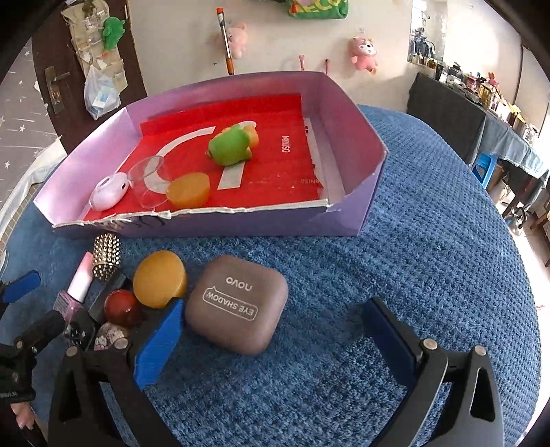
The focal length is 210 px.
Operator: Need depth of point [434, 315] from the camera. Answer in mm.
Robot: Approximately 98 millimeters.
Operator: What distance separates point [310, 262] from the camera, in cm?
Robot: Approximately 12.8 centimeters.
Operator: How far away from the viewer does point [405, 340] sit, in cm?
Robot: Approximately 6.5 centimeters.
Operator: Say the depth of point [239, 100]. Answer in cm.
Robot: Approximately 23.9 centimeters.
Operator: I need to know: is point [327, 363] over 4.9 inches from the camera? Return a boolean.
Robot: False
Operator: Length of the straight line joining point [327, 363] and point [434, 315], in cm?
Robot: Approximately 7.5 centimeters.
